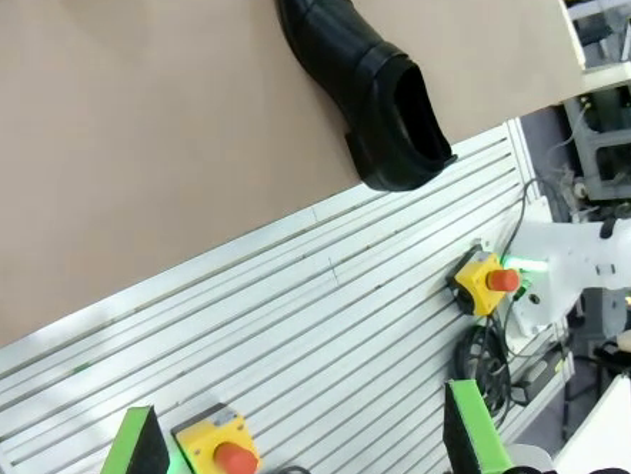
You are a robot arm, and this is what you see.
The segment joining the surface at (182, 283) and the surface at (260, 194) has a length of 0.17 m.
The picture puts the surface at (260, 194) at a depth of 0.49 m.
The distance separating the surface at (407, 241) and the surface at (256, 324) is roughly 0.28 m.
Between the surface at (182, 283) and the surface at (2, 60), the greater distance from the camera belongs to the surface at (182, 283).
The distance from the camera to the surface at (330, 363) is 0.69 m.
